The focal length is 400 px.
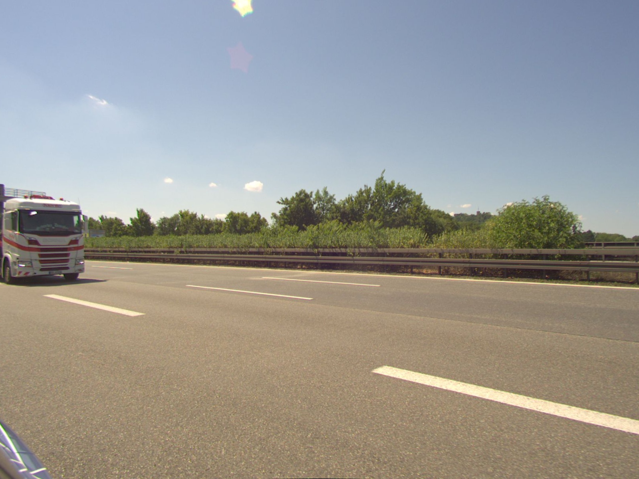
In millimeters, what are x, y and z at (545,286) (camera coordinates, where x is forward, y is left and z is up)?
(12551, -7152, -1439)

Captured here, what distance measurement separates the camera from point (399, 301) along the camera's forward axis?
32.8ft

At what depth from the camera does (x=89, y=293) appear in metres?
12.7

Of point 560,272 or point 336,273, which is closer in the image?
point 560,272

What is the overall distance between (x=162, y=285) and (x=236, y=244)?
10764mm

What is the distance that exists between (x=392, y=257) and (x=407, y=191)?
26513 mm

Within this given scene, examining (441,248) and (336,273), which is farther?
(336,273)

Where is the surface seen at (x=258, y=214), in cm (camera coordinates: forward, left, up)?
(5835, 883, 352)

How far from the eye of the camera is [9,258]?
17187 mm

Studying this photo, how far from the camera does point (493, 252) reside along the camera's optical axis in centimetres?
1547

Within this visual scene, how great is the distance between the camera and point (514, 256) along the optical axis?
1520cm

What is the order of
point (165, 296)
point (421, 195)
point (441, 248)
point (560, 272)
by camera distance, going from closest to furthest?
1. point (165, 296)
2. point (560, 272)
3. point (441, 248)
4. point (421, 195)

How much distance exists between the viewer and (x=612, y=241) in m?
15.2

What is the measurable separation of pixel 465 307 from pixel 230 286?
325 inches

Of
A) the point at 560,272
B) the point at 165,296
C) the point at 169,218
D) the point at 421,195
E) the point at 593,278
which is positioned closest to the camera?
the point at 165,296

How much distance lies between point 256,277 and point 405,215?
89.1ft

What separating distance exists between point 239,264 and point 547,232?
1800 centimetres

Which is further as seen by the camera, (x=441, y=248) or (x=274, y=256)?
(x=274, y=256)

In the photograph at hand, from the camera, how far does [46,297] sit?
475 inches

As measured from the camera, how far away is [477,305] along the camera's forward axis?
9069 mm

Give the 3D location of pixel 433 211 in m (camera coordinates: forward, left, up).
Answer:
(41.25, -11.79, 2.84)

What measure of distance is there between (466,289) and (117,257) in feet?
105

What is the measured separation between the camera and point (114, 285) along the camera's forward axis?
15.1 metres
